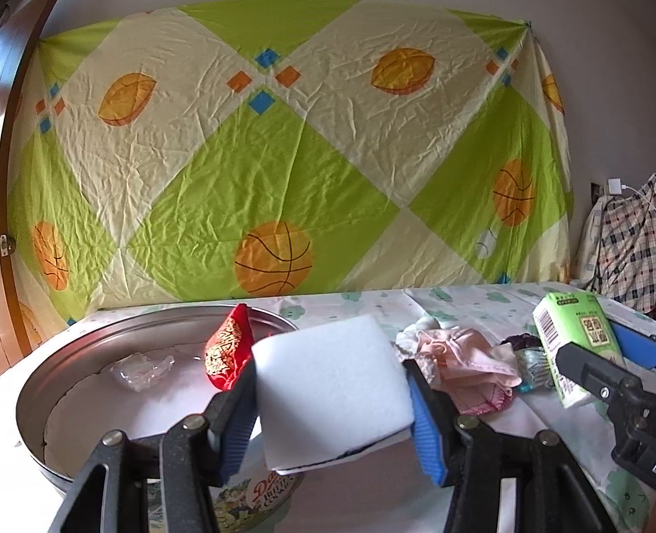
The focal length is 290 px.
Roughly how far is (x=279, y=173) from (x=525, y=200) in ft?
1.820

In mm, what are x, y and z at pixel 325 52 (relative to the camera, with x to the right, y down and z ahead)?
(-6, -413, 447)

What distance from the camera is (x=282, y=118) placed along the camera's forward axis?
466 mm

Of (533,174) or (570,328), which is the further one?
(533,174)

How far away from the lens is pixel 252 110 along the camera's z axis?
45.6cm

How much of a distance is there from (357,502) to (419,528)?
0.043 meters

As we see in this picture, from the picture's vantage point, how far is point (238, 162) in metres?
0.473

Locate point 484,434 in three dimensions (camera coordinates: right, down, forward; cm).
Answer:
(4.5, 4.6, 6.3)

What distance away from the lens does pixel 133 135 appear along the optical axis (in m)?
0.431

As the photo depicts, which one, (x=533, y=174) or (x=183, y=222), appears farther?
(x=533, y=174)

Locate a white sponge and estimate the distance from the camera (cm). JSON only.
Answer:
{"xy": [330, 385], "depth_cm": 9.7}

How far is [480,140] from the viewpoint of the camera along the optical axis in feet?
1.706

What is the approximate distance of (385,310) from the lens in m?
0.478

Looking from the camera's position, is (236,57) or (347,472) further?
(236,57)

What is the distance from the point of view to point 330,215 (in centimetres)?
51.5

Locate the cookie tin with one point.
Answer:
[55, 395]

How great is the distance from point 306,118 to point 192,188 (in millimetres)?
238

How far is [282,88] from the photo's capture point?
1.489 feet

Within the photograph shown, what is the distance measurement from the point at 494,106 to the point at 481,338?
558 millimetres
